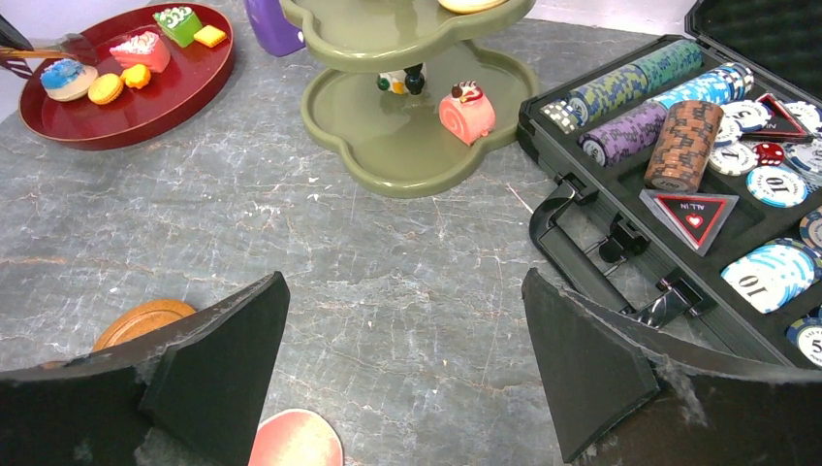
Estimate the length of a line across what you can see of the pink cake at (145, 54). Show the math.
Actual size: about 7.1 cm
Opposite edges: (122, 67), (164, 45)
Apparent size = sqrt((164 - 122)^2 + (67 - 45)^2) = 47 px
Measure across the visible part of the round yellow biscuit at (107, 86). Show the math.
Actual size: about 5.0 cm
Opposite edges: (93, 101), (119, 75)
Apparent size = sqrt((119 - 93)^2 + (101 - 75)^2) = 37 px
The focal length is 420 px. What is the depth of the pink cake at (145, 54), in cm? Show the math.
Distance from the camera = focal length * actual size / apparent size = 420 * 7.1 / 47 = 63.4 cm
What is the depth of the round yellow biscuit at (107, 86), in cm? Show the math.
Distance from the camera = focal length * actual size / apparent size = 420 * 5.0 / 37 = 56.8 cm
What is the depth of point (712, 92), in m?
0.374
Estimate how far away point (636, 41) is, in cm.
52.3
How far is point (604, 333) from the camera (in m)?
0.090
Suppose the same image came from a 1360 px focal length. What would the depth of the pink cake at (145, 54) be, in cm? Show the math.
Distance from the camera = focal length * actual size / apparent size = 1360 * 7.1 / 47 = 205.4 cm
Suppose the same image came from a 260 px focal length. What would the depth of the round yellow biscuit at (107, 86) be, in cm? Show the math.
Distance from the camera = focal length * actual size / apparent size = 260 * 5.0 / 37 = 35.1 cm
